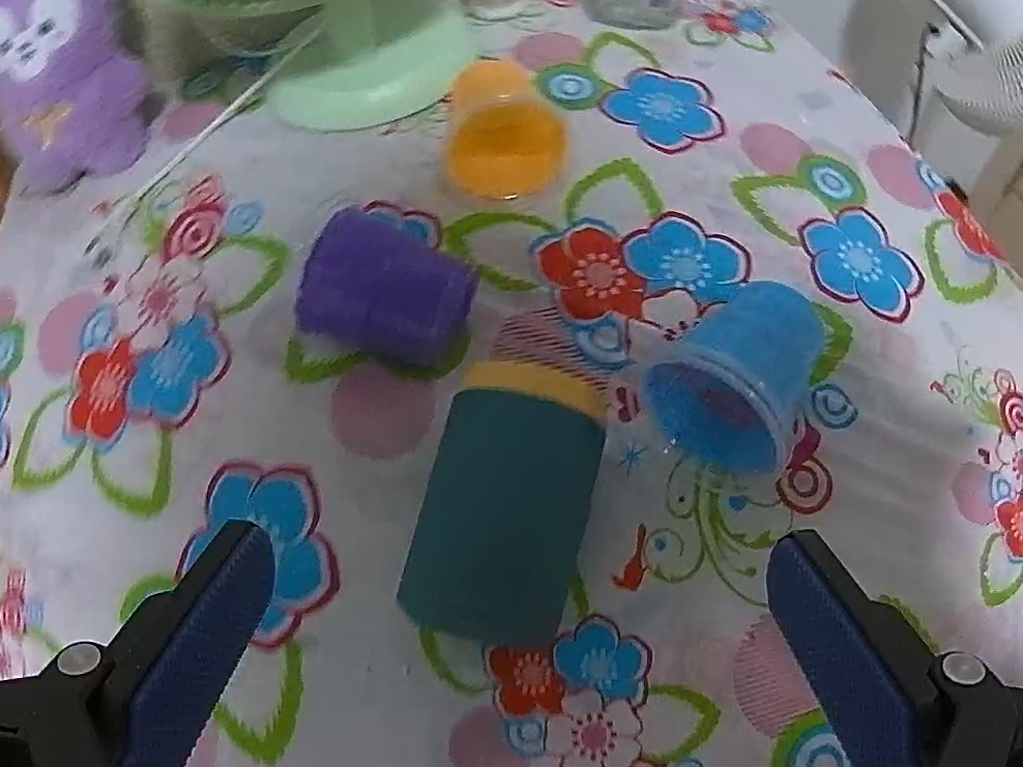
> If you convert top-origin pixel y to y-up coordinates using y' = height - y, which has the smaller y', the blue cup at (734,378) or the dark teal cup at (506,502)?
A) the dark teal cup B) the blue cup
A
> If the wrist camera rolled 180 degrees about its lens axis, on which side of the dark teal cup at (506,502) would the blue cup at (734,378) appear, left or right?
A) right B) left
B
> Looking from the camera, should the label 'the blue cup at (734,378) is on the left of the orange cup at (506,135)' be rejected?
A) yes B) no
A
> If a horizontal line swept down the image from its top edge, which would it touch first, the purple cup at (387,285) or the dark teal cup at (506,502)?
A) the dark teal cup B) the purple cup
B
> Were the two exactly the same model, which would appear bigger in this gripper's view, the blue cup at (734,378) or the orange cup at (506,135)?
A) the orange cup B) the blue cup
B
